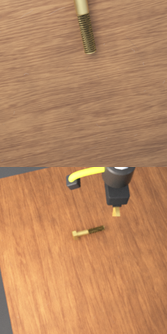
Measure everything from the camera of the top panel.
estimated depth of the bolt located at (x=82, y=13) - 30.4 cm
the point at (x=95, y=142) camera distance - 43.6 cm
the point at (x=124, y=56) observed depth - 36.3 cm
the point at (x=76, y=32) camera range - 34.1 cm
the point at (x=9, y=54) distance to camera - 34.8 cm
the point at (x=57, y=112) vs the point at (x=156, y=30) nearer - the point at (x=156, y=30)
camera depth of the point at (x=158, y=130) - 43.3 cm
